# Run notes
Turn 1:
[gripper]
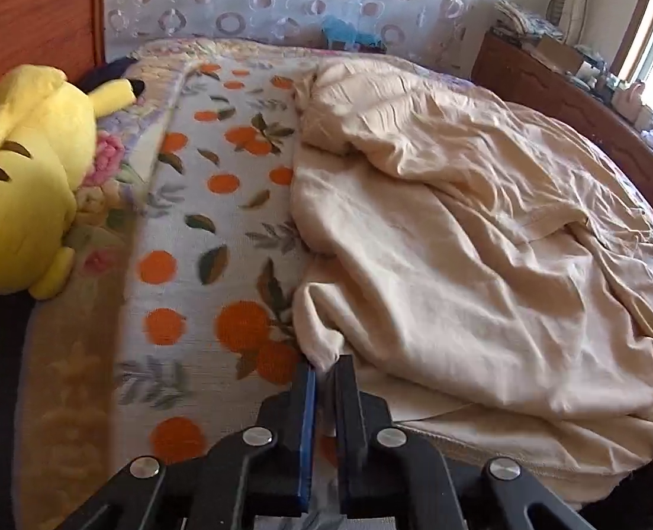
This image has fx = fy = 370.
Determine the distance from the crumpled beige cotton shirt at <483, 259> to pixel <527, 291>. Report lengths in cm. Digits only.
3.1
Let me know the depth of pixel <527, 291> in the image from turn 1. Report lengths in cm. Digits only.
18.3
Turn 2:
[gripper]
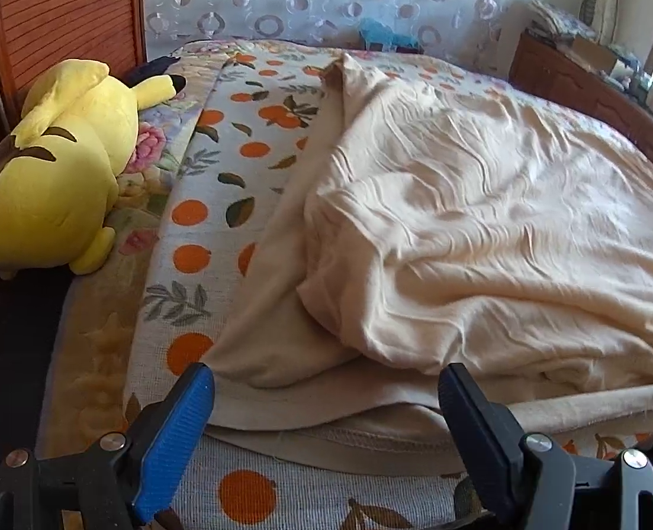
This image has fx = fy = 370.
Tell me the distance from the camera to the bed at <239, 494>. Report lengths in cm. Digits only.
10.3
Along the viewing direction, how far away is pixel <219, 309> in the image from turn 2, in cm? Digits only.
15.1
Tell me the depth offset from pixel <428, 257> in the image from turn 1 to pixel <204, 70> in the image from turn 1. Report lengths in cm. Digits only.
14.1
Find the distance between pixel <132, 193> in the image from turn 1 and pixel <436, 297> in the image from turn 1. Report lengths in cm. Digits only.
49.9
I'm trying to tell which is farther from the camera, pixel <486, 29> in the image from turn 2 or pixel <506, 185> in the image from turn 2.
pixel <486, 29> in the image from turn 2
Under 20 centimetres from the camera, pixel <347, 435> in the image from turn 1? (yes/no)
Yes
